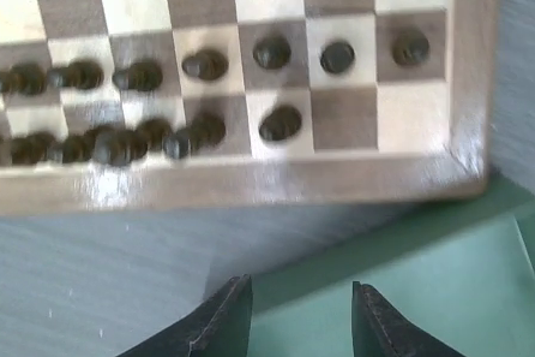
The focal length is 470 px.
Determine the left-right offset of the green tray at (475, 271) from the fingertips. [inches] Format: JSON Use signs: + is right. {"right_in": 3.9}
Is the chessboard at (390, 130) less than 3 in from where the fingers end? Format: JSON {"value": false}
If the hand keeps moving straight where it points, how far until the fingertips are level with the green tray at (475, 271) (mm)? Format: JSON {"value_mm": 74}
